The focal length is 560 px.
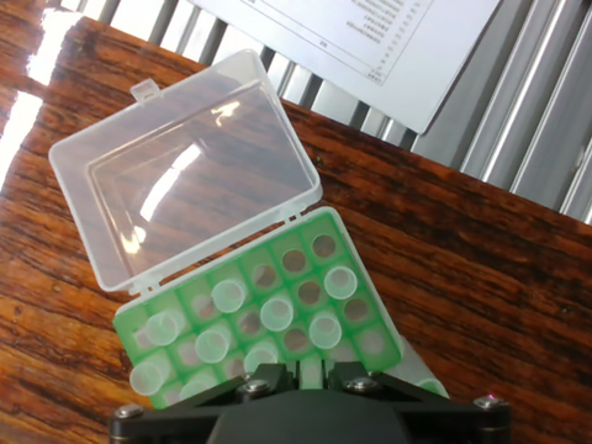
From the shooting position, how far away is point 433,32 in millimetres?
397

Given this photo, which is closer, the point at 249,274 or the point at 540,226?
the point at 249,274

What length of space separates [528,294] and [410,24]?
0.21 m

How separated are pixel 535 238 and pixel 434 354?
0.366 feet

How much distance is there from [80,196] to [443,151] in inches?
9.64

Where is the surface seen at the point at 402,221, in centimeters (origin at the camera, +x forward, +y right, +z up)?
(40.4, 7.8, 0.0)

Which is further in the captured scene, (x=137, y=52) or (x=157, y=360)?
(x=137, y=52)

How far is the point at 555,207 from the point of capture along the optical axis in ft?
1.30

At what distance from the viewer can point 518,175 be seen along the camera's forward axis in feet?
1.31

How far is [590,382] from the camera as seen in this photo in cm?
39.7

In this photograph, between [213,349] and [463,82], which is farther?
[463,82]

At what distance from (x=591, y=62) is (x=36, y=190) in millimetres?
414

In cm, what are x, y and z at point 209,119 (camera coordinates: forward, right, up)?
(33.6, -5.2, 6.2)

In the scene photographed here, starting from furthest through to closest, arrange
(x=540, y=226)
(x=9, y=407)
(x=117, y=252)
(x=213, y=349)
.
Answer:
(x=9, y=407)
(x=540, y=226)
(x=117, y=252)
(x=213, y=349)

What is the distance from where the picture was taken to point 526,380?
40.0 centimetres

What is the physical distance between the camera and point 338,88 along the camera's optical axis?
404 millimetres

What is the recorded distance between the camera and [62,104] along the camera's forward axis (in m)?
0.42

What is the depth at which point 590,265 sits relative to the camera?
0.40 m

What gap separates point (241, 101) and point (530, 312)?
25.4cm

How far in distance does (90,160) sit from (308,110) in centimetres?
15.7

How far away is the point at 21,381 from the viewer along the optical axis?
1.387 feet

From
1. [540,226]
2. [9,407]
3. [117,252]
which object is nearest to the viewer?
[117,252]

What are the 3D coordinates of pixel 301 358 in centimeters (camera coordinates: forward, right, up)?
(26.6, 0.3, -6.5)
